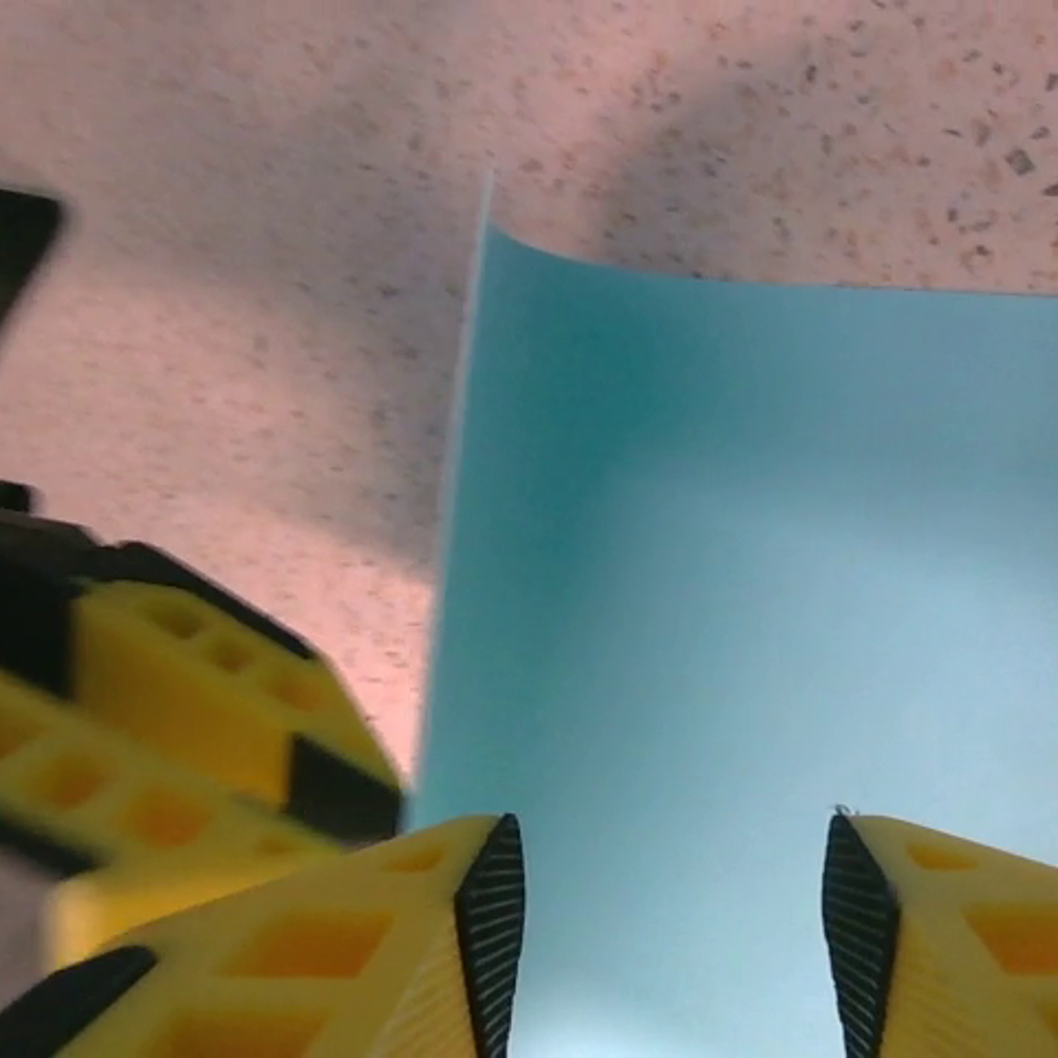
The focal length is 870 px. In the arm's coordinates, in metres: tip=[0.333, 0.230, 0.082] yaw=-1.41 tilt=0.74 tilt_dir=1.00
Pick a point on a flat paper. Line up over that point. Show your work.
Flat paper: at (812, 640)
Where the gripper would land: (904, 731)
Offset right in the image: about -0.018 m
Offset up in the image: about 0.015 m
Image right, in the arm's axes = (cos(yaw), sin(yaw)) = (cos(-1.41), sin(-1.41)) = (0.160, -0.987)
Image up, in the arm's axes = (-sin(yaw), cos(yaw)) = (0.987, 0.160)
Move = offset right * image right + offset up * image up = -0.018 * (0.160, -0.987) + 0.015 * (0.987, 0.160) = (0.012, 0.020) m
Target = tip + move = (0.333, 0.230) + (0.012, 0.020) = (0.345, 0.250) m
Length of the move = sqrt(0.012^2 + 0.020^2) = 0.023 m
Already lined up (within 0.02 m)? 0.023 >= 0.02, so no
